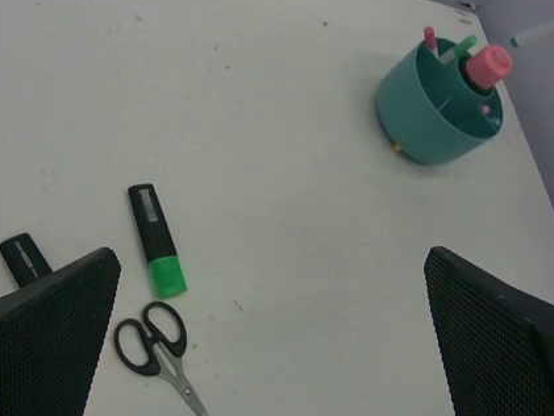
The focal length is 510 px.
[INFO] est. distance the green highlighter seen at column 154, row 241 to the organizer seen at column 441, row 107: 0.380 m
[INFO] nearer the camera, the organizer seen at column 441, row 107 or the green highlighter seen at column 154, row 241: the green highlighter
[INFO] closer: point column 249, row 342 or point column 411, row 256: point column 249, row 342
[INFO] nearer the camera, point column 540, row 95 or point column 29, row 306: point column 29, row 306
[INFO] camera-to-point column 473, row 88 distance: 0.600 m
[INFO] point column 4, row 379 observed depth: 0.094 m
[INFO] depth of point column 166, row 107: 0.524 m
